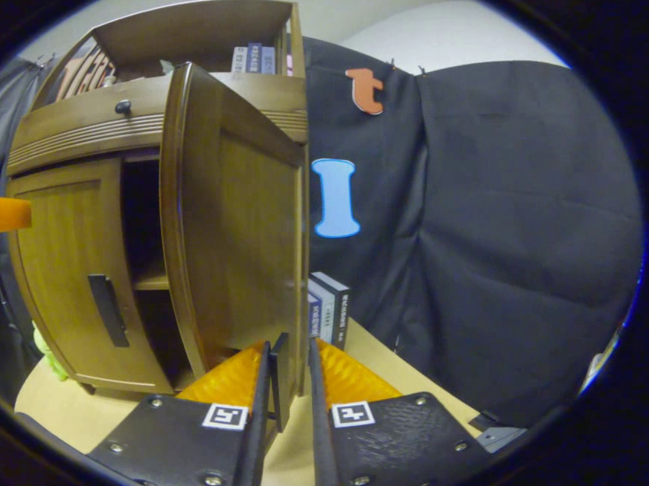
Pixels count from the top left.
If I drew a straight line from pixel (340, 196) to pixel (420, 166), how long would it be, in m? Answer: 0.443 m or so.
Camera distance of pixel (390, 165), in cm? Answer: I'd estimate 91.5 cm.
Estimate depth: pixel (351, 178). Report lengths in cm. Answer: Roughly 85.7 cm.
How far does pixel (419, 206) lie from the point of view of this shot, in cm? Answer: Roughly 99.5 cm.
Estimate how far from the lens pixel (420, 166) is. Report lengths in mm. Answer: 962 mm from the camera.
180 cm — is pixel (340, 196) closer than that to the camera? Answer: yes
